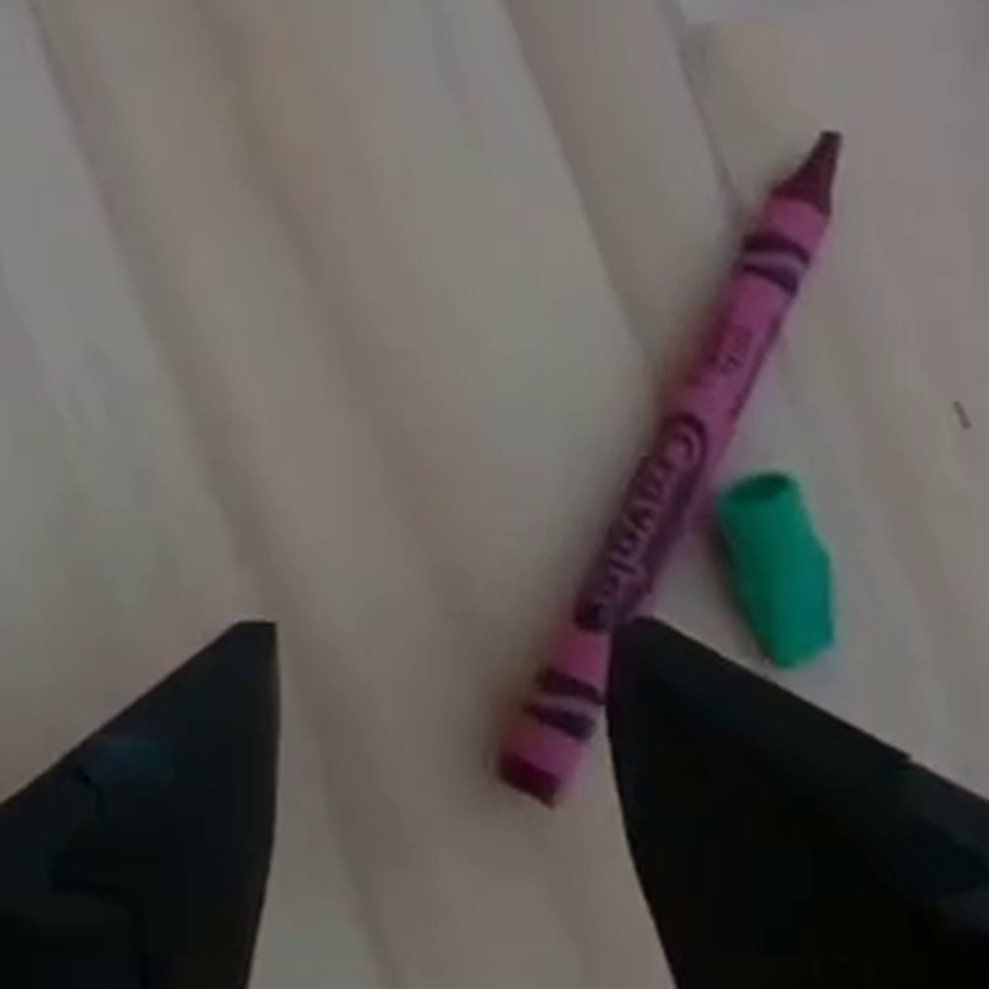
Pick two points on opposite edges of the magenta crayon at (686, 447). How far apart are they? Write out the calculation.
Actual size: about 9.3 cm
Endpoints: (525, 789), (834, 136)
Size in pixels = sqrt((834 - 525)^2 + (789 - 136)^2) = 722 px
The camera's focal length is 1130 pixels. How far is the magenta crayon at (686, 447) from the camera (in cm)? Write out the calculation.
Depth = focal length * actual size / size in pixels = 1130 * 9.3 / 722 = 14.6 cm
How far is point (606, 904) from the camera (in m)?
0.14
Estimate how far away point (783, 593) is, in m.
0.14
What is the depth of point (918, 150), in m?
0.15
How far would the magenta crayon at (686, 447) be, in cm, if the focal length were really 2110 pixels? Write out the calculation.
Depth = focal length * actual size / size in pixels = 2110 * 9.3 / 722 = 27.2 cm
